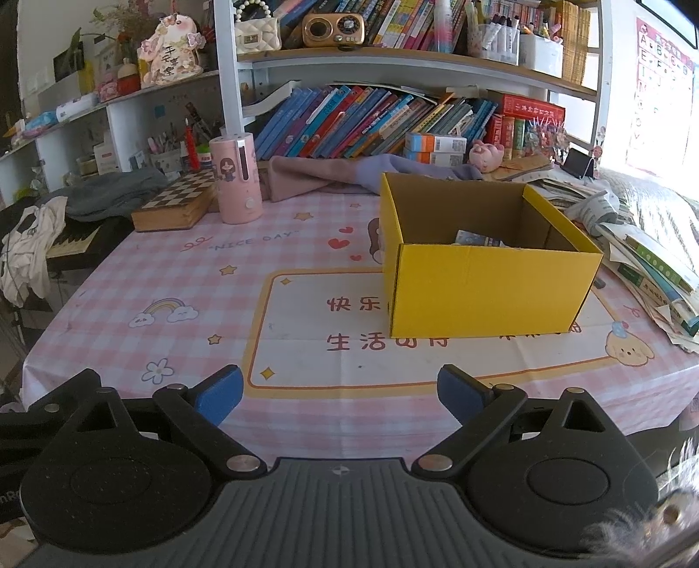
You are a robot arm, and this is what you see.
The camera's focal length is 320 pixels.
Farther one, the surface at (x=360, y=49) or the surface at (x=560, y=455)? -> the surface at (x=360, y=49)
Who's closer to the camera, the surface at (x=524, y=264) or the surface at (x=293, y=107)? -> the surface at (x=524, y=264)
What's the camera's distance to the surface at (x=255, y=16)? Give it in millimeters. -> approximately 528 mm
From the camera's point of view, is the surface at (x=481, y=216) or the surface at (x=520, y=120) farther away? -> the surface at (x=520, y=120)
